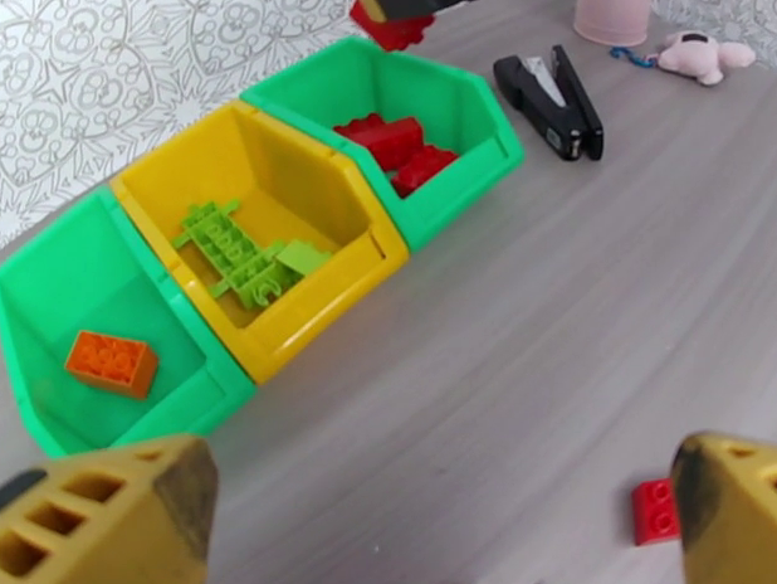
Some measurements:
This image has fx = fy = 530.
Moving the red block at (x=654, y=509) over to the yellow bin at (x=298, y=190) requires a horizontal shift in the frame to the left.
Relative to the gripper, the green bin at (x=351, y=81) is on the left.
the on-screen vertical direction for getting the green bin at (x=351, y=81) to the yellow bin at (x=298, y=190) is down
The red block at (x=654, y=509) is the target; the vertical direction the yellow bin at (x=298, y=190) needs to travel in the image is down.
the depth move for the yellow bin at (x=298, y=190) to reach the red block at (x=654, y=509), relative to the camera, is closer
